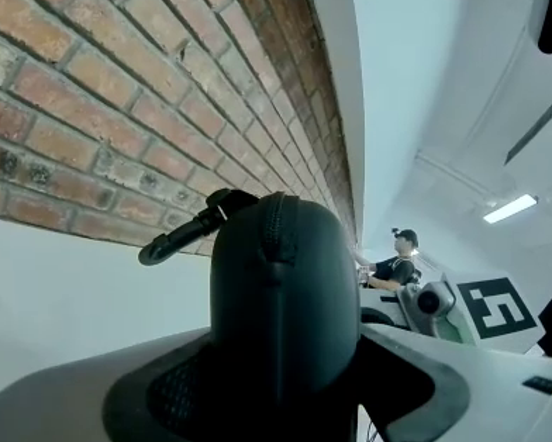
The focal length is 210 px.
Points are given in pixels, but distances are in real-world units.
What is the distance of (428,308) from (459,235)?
484.1cm

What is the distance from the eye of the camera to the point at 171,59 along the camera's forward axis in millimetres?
288

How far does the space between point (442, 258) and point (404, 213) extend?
121.4cm

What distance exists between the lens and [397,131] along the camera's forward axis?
107.0 centimetres

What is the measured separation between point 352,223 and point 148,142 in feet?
7.402

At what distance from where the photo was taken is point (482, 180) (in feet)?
7.469

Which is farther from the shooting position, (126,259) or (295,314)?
(126,259)

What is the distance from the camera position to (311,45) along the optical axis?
18.63 inches

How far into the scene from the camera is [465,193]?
2691mm

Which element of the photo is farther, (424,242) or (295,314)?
(424,242)

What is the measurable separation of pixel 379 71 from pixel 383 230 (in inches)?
158.79

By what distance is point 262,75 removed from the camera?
437mm

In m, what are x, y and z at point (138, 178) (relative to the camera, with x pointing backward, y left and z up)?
(-0.370, 0.266, 0.084)

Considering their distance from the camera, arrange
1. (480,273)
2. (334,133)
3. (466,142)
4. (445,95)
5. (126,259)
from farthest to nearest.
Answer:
(466,142)
(445,95)
(334,133)
(126,259)
(480,273)

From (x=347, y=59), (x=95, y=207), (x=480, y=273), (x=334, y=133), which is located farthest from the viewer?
(x=334, y=133)

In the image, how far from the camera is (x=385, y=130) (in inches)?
34.08

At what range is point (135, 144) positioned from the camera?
331mm

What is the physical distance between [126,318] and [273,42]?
60.7cm

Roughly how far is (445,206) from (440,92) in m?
2.809

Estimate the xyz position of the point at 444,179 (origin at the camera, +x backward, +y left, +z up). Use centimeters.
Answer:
(-290.0, -277.1, 70.6)

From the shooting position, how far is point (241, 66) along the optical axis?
38.8 cm

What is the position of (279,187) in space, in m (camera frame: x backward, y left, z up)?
(-0.779, -0.012, 0.123)

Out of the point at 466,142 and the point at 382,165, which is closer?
the point at 382,165
